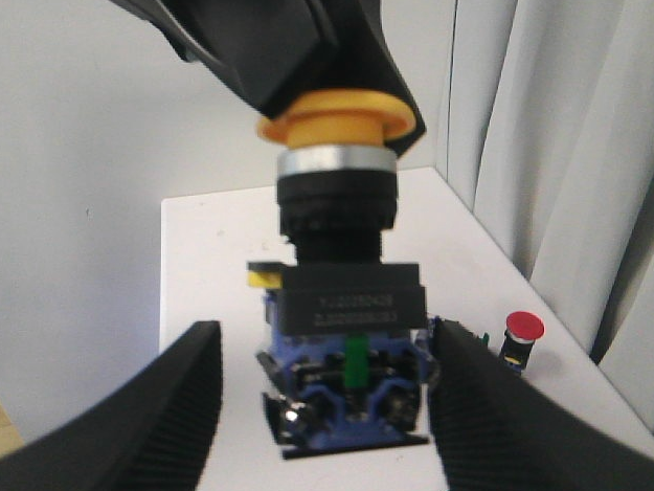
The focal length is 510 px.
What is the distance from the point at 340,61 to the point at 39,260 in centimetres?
85.0

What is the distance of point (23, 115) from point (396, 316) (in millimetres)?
760

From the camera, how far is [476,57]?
2.319 feet

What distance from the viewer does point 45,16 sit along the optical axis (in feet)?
2.086

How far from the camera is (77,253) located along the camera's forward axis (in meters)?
0.853

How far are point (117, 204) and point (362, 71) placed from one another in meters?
0.765

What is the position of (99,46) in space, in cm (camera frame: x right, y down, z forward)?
(-29.8, -26.1, 67.5)

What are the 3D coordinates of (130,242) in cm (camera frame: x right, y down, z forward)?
(-33.1, -0.5, 86.9)

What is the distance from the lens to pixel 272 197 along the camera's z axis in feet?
2.818

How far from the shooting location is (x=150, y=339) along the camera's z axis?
1.009m

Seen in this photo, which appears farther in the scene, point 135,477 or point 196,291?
point 196,291

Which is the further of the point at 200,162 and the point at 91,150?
the point at 200,162

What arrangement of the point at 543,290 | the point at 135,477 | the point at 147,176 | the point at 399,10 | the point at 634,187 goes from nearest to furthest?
the point at 135,477
the point at 634,187
the point at 543,290
the point at 399,10
the point at 147,176

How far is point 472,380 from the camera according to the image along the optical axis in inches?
3.47

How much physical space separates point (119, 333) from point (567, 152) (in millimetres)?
814

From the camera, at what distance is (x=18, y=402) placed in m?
1.028

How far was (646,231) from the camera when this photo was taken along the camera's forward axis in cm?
51.3

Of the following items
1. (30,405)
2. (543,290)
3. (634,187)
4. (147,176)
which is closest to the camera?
(634,187)

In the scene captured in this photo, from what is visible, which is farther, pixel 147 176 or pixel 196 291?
pixel 147 176

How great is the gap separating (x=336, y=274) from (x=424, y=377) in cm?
2.6

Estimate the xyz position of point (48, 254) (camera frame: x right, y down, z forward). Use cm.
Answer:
(-45.0, 1.5, 83.9)

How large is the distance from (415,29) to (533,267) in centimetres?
38.2

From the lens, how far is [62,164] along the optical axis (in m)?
0.759
